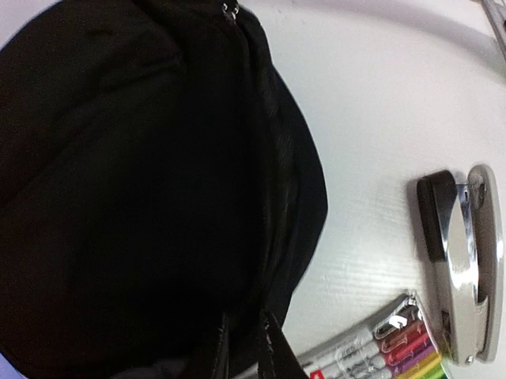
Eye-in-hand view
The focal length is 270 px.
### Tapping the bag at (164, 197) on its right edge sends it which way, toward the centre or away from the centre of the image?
away from the centre

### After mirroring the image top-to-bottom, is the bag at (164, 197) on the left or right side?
left

